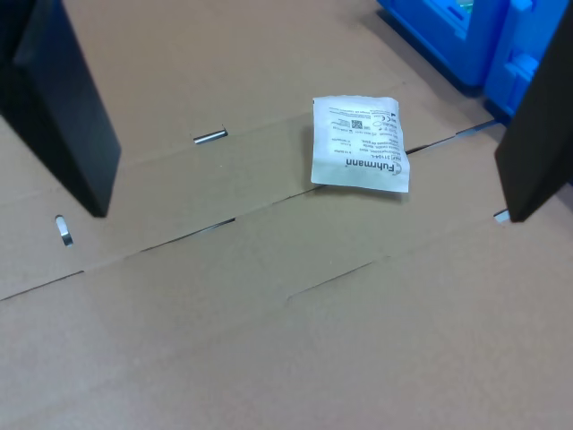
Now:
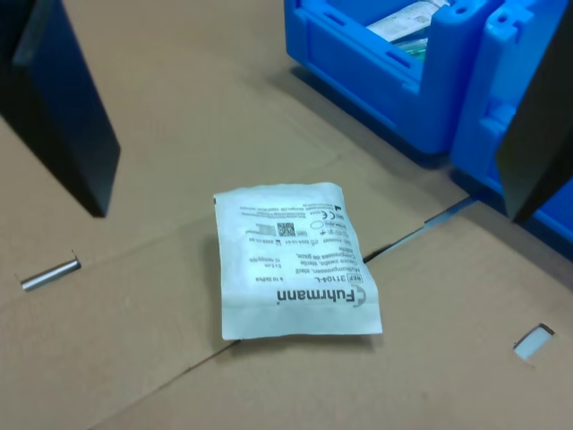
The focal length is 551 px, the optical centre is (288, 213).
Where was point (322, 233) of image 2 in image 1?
[380, 129]
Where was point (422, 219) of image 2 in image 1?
[454, 130]
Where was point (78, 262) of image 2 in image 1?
[225, 132]
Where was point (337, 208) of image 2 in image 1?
[392, 114]
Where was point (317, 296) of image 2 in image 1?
[370, 165]
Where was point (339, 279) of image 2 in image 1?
[386, 157]
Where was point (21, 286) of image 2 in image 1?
[194, 141]
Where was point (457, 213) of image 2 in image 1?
[481, 130]
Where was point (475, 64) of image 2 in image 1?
[504, 23]
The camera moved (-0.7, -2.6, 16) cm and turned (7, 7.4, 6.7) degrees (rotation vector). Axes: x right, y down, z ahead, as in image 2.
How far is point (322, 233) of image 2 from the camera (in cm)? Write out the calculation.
Match in image 1: (380, 129)
Lens distortion: small
Without the rotation = (380, 129) rotated by (-7, -7.4, -6.7) degrees = (301, 192)
Shift in y = 192 - 233 = -41 px
Pixels from centre = 192 - 213 = -21 px
Depth = (focal length × move down - pixels from centre × move ahead) / shift = (551 × (-2.6) - (-21) × 16) / (-41) = (-1432.6 - (-336)) / (-41) = -1096.6 / (-41) = 26.7 cm
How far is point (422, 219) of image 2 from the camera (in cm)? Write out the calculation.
Match in image 1: (454, 130)
Lens distortion: small
Without the rotation = (454, 130) rotated by (-7, -7.4, -6.7) degrees = (371, 185)
Shift in x = 371 - 422 = -51 px
Pixels from centre = 371 - 288 = 83 px
Depth = (focal length × move right - pixels from centre × move ahead) / shift = (551 × (-0.7) - 83 × 16) / (-51) = (-385.7 - 1328) / (-51) = -1713.7 / (-51) = 33.6 cm
